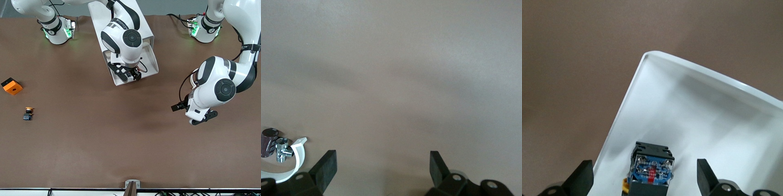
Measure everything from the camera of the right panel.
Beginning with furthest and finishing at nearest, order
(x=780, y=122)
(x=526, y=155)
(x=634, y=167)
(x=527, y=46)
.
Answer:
(x=526, y=155) > (x=527, y=46) > (x=780, y=122) > (x=634, y=167)

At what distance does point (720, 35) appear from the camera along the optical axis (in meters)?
0.31

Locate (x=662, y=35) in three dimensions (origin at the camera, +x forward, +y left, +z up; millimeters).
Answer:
(300, -16, 105)

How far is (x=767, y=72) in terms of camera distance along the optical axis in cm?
33.2

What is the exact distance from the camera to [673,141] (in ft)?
0.57

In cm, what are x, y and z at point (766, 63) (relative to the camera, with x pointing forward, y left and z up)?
(32.9, -21.7, 6.6)

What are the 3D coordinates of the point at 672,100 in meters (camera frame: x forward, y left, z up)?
(0.165, -0.019, -0.002)

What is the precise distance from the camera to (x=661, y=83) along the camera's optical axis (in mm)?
160

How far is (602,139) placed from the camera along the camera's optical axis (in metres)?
0.32

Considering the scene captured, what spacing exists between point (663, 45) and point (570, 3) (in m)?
0.16

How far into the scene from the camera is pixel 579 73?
0.29 metres

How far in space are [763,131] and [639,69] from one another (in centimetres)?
14.2

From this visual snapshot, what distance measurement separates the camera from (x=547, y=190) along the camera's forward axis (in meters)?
0.10

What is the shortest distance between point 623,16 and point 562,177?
11.81 inches

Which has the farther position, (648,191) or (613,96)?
(613,96)

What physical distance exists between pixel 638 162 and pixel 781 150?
0.15 meters

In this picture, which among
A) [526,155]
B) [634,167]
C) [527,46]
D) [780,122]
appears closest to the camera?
[634,167]

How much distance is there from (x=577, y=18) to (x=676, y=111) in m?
0.23

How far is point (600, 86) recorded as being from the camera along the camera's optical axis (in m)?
0.30

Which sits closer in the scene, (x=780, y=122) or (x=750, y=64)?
(x=780, y=122)

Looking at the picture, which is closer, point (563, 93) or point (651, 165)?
point (651, 165)

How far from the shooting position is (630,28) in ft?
0.96

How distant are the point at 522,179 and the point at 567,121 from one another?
0.13 m
